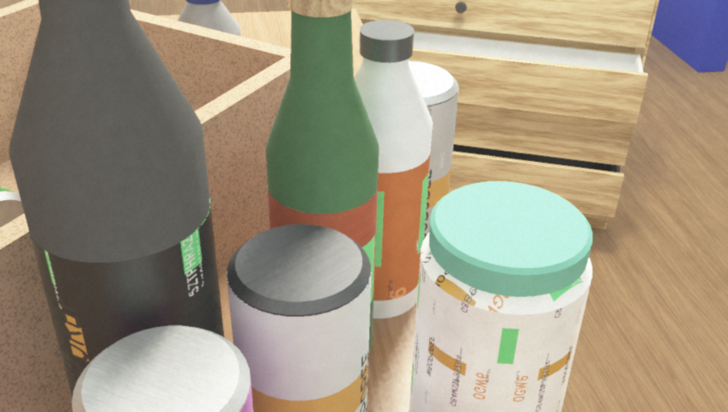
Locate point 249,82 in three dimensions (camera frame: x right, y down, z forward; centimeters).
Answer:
(-7.6, -8.2, 52.3)

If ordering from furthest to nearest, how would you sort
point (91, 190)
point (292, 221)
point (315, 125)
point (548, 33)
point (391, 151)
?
point (548, 33), point (391, 151), point (292, 221), point (315, 125), point (91, 190)

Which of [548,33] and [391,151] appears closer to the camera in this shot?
[391,151]

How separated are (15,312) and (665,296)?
5.793 feet

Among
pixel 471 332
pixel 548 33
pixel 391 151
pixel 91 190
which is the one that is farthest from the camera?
pixel 548 33

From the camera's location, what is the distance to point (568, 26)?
184.5 cm

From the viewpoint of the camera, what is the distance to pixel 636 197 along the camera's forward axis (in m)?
2.265

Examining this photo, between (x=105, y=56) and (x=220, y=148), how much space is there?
0.214 meters

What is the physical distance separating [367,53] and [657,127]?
2418 mm

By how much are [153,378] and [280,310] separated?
0.062 m

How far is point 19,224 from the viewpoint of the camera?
38.3cm

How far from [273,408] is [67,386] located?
0.138 metres

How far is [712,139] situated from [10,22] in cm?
240.9

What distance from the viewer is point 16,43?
63.5cm

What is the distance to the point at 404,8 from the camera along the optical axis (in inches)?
75.24

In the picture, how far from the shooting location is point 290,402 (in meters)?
0.365

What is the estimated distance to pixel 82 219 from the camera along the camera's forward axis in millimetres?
299

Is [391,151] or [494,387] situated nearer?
[494,387]

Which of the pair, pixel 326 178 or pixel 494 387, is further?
pixel 326 178

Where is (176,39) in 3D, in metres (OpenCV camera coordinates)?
(-0.144, -0.128, 0.606)

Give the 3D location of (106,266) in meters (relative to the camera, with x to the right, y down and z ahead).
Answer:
(-0.101, 0.024, 0.311)

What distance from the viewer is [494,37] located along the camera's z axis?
2080mm

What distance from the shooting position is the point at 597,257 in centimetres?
202.1
